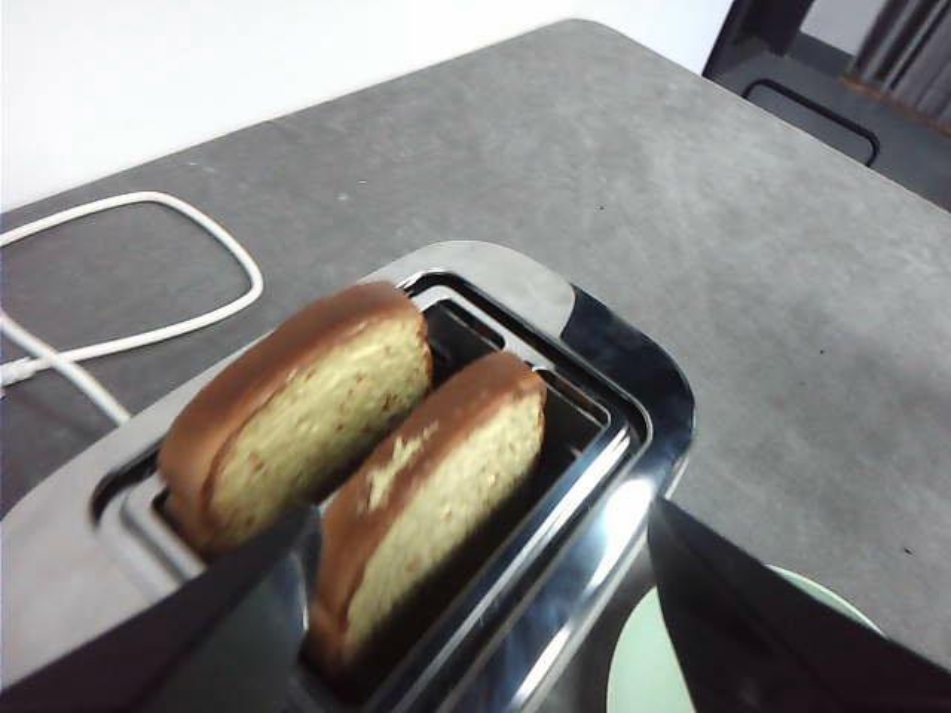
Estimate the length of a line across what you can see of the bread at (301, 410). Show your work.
Real size ≈ 10.3 cm
Edges: (170, 514), (422, 316)
Size in pixels = √((422 − 170)² + (514 − 316)²) = 320 px
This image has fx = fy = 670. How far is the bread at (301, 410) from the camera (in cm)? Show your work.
Depth = focal length × real size ÷ size in pixels = 670 × 10.3 ÷ 320 = 21.6 cm
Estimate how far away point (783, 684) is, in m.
0.076
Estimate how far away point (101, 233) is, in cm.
52.9
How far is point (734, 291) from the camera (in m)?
0.643
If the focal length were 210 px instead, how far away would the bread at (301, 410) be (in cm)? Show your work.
Depth = focal length × real size ÷ size in pixels = 210 × 10.3 ÷ 320 = 6.8 cm
